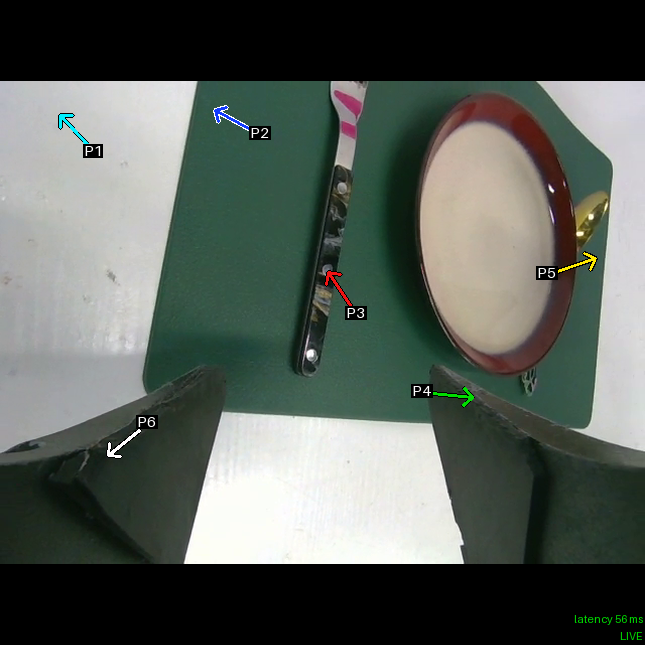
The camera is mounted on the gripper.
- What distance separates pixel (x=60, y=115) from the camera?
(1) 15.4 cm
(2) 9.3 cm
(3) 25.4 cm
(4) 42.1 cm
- 1
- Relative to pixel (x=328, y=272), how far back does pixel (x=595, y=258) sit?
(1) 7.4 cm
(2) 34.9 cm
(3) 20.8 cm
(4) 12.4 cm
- 3
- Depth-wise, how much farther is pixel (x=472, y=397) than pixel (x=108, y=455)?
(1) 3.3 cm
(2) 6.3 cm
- 1
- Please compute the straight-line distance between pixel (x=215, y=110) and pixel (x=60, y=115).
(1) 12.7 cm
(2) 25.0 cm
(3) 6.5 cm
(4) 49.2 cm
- 3
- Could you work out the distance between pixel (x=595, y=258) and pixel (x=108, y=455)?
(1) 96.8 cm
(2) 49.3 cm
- 2
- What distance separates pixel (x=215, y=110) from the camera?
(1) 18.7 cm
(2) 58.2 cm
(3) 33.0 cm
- 1
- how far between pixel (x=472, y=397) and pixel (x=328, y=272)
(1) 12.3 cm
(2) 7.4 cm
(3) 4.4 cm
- 1
